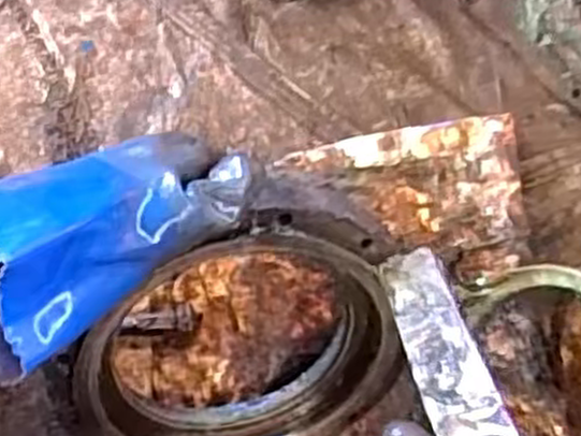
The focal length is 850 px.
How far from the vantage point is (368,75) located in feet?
2.53

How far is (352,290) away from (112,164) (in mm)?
202

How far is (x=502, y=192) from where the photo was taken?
68.3 centimetres

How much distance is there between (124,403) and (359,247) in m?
0.20

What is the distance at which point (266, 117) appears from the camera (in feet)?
2.46

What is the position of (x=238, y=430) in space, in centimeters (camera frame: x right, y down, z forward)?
(-4.0, 15.5, 64.1)

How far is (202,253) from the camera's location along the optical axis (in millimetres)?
507

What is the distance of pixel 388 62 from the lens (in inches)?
30.50

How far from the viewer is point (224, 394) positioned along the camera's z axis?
67.0 cm

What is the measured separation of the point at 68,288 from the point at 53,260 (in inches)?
0.68

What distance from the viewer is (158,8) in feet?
2.49

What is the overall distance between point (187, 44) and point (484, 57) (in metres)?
0.27

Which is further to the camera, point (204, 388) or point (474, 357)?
point (204, 388)

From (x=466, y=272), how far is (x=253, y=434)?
0.21 m

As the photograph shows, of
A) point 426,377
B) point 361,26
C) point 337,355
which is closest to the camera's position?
point 426,377

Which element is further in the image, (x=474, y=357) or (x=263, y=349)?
(x=263, y=349)

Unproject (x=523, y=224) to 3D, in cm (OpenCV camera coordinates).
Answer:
(17.1, 0.4, 68.5)

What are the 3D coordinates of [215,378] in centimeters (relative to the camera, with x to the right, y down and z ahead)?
(-6.0, 12.5, 67.4)

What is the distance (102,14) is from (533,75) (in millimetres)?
379

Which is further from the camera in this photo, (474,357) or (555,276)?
(555,276)

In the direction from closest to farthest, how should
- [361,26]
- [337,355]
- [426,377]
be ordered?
[426,377] → [337,355] → [361,26]

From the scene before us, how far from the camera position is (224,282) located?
0.67 meters

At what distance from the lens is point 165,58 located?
0.75 m
